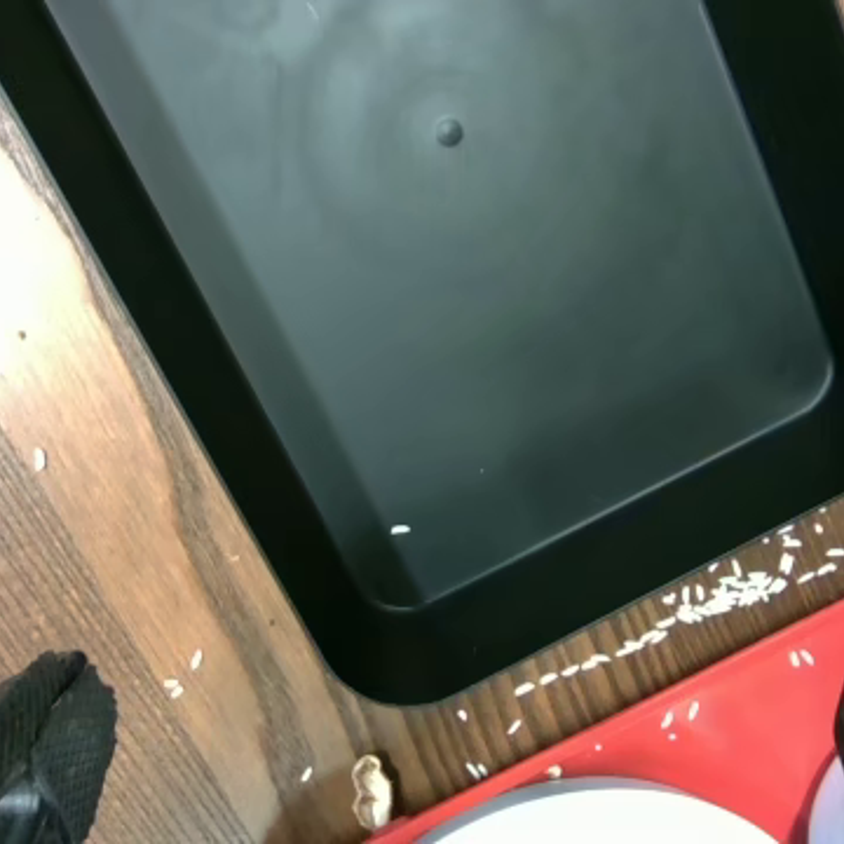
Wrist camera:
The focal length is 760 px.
In camera coordinates, the black tray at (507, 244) has a depth of 222 millimetres.
The horizontal and vertical correction to target the black tray is 10 millimetres right and 21 millimetres up.
